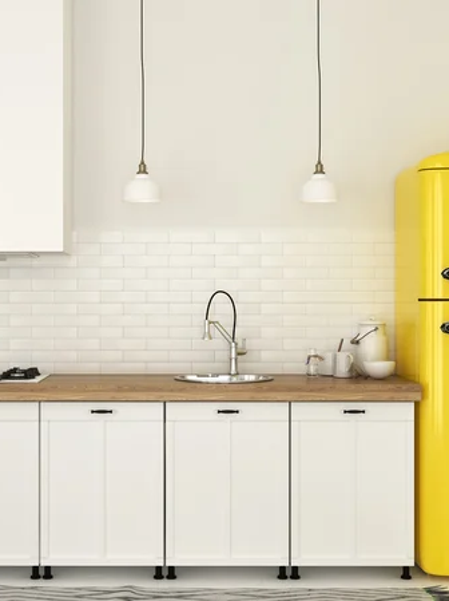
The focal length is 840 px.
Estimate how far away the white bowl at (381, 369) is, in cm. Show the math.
Opposite edges: (363, 369), (395, 369)
Physical size ~ 17.2 cm
Size in the image = 395 - 363 = 32 px
Distance = focal length * physical size / size in the image = 840 * 17.2 / 32 = 451.5 cm
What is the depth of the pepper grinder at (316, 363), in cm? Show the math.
Opposite edges: (315, 349), (308, 375)
Physical size ~ 15.6 cm
Size in the image = sqrt((315 - 308)**2 + (375 - 349)**2) = 27 px
Distance = focal length * physical size / size in the image = 840 * 15.6 / 27 = 485.3 cm
